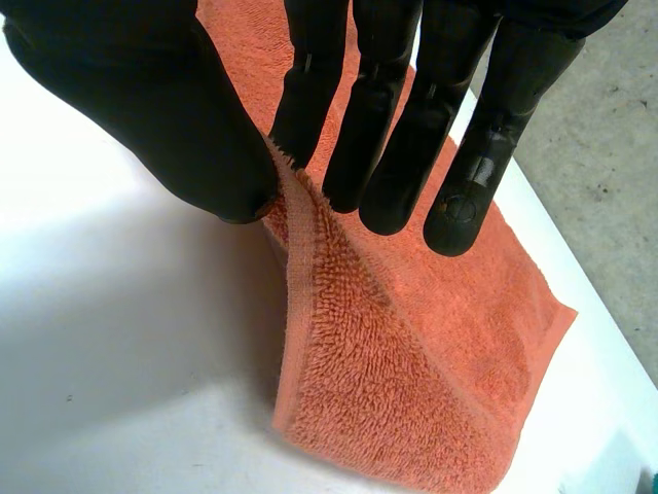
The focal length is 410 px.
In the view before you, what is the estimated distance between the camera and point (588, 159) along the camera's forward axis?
1.868 ft

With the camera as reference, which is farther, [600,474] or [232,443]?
[600,474]

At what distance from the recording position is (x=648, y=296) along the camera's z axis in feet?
1.768

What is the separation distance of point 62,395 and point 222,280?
72 millimetres

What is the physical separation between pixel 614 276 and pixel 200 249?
1.971 ft

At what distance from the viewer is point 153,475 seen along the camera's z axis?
12.8cm

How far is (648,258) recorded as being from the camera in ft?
1.754

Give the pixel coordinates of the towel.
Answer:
[411,351]

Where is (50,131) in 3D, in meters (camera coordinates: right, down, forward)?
(-0.108, -0.044, 0.159)

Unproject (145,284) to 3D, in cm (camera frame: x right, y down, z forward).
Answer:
(-6.9, 1.6, 15.5)

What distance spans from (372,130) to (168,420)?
0.397 ft

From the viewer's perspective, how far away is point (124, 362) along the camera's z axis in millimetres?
138

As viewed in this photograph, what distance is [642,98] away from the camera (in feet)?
1.716

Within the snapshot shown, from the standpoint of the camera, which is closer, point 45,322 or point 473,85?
point 45,322

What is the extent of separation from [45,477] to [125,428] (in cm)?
2.3

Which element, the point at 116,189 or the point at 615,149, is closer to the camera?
the point at 116,189

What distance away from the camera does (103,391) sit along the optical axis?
13.1 cm

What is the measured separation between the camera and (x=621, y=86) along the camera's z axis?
21.10 inches
